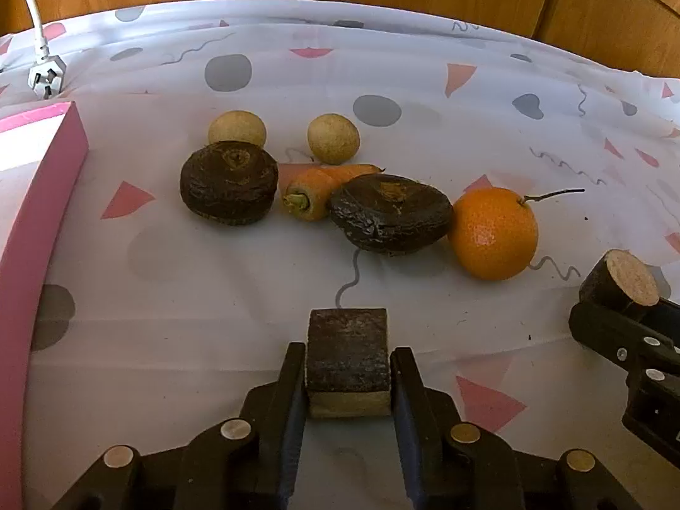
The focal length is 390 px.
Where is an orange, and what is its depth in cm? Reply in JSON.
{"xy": [495, 232], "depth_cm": 14.3}
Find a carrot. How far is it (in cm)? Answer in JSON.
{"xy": [305, 195], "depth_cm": 15.7}
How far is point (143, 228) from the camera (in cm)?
14.5
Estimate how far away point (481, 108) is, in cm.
26.4
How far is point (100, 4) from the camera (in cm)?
27.7
